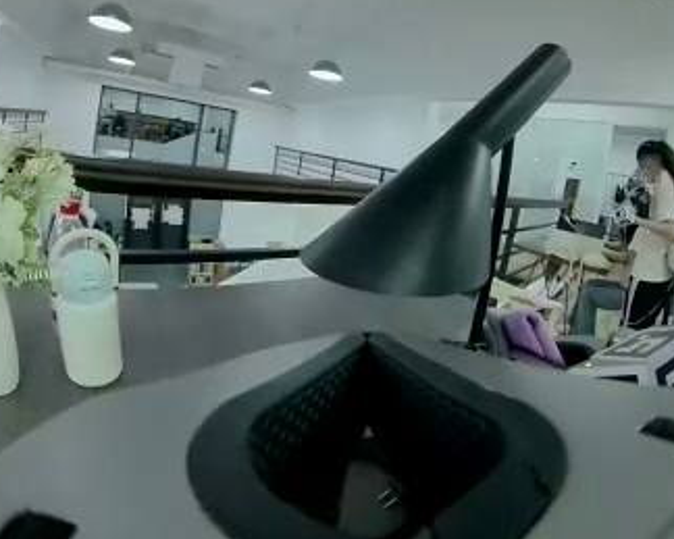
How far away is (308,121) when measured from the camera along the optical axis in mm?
6397

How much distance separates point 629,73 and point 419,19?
3.23m

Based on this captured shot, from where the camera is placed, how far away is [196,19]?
4.52 meters

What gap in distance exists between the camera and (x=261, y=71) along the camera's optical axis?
5917mm

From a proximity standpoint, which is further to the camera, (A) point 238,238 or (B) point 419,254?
(A) point 238,238

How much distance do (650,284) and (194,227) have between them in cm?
839.9

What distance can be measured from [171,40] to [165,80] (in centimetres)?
108.0

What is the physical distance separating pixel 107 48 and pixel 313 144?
4.91 m

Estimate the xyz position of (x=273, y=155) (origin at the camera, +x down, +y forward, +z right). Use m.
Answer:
(-2.615, 6.991, -1.540)

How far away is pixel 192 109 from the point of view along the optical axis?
20.309 ft

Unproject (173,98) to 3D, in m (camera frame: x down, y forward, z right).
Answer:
(-3.565, 5.961, -3.785)

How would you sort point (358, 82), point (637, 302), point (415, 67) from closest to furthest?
point (637, 302), point (415, 67), point (358, 82)

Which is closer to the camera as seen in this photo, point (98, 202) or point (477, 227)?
point (477, 227)

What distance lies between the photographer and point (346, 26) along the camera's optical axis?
4.47 metres

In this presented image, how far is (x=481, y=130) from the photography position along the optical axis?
0.22 meters

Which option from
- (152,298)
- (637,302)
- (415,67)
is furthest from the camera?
(415,67)

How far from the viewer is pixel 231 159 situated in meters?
6.82

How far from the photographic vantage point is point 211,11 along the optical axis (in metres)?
4.26

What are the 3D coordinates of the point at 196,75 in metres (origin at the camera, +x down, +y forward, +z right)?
(-3.841, 5.493, -3.085)

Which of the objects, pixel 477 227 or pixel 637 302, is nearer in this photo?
pixel 477 227

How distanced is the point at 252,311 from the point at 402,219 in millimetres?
580

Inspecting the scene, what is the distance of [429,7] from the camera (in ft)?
11.48

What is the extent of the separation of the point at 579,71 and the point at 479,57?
140.9 cm
